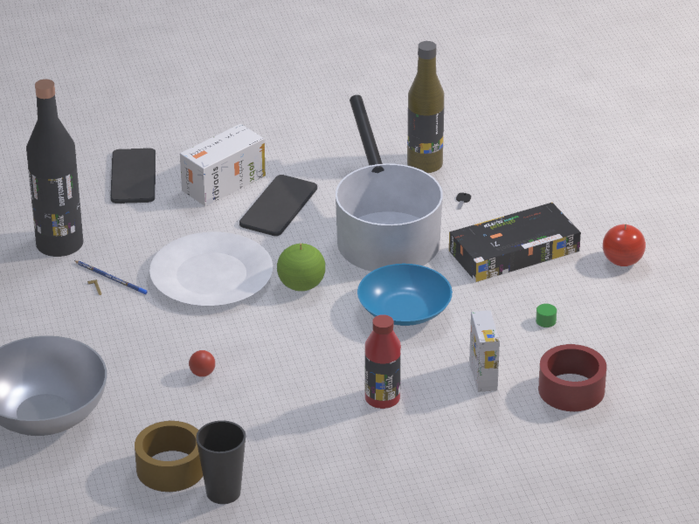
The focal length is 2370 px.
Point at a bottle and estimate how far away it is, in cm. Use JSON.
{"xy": [53, 179], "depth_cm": 368.7}
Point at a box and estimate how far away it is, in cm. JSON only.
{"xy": [514, 241], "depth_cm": 373.9}
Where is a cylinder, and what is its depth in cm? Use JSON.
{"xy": [546, 315], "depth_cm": 361.3}
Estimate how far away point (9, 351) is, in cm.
349.4
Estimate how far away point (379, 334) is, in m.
3.406
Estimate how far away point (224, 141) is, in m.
3.902
